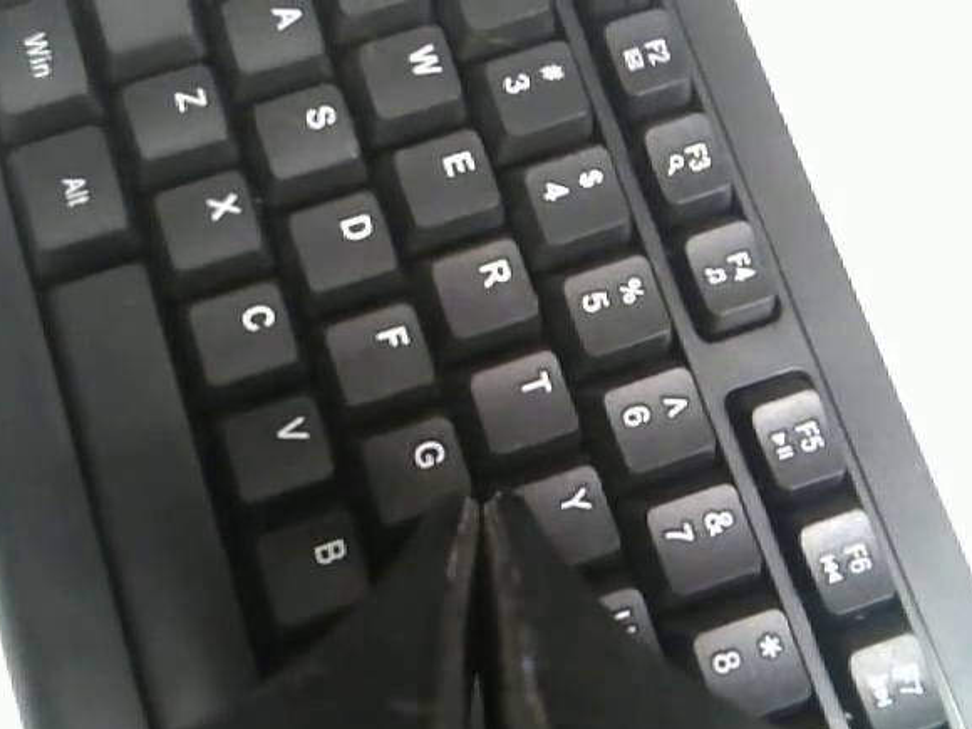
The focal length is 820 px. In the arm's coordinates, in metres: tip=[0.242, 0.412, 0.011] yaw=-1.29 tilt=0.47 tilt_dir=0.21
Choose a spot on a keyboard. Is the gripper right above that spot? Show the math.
Keyboard: pixel (297, 272)
Where the gripper would land: (478, 597)
Gap right in the image: about -0.030 m
Gap up in the image: about 0.049 m
Image right, in the arm's axes = (cos(yaw), sin(yaw)) = (cos(-1.29), sin(-1.29)) = (0.277, -0.961)
Image up, in the arm's axes = (-sin(yaw), cos(yaw)) = (0.961, 0.277)
Move = gap right * image right + gap up * image up = -0.030 * (0.277, -0.961) + 0.049 * (0.961, 0.277) = (0.039, 0.042) m
New position = tip + move = (0.242, 0.412) + (0.039, 0.042) = (0.281, 0.454) m
Distance to move = sqrt(0.039^2 + 0.042^2) = 0.057 m
Lined up (within 0.02 m)? 0.057 >= 0.02, so no
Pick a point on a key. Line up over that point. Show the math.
Key: pixel (41, 93)
Where the gripper would land: (478, 597)
Gap right in the image: about -0.071 m
Gap up in the image: about 0.078 m
Image right, in the arm's axes = (cos(yaw), sin(yaw)) = (cos(-1.29), sin(-1.29)) = (0.277, -0.961)
Image up, in the arm's axes = (-sin(yaw), cos(yaw)) = (0.961, 0.277)
Move = gap right * image right + gap up * image up = -0.071 * (0.277, -0.961) + 0.078 * (0.961, 0.277) = (0.055, 0.090) m
New position = tip + move = (0.242, 0.412) + (0.055, 0.090) = (0.297, 0.502) m
Distance to move = sqrt(0.055^2 + 0.090^2) = 0.105 m
Already lined up (within 0.02 m)? 0.105 >= 0.02, so no
